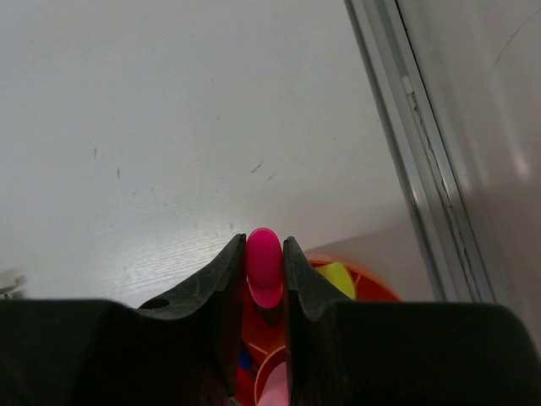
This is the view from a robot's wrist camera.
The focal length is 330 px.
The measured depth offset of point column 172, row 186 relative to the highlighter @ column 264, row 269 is one hundred ninety-seven millimetres.
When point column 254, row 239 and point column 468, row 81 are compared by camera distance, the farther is point column 468, row 81.
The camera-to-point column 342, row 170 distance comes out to three hundred four millimetres.
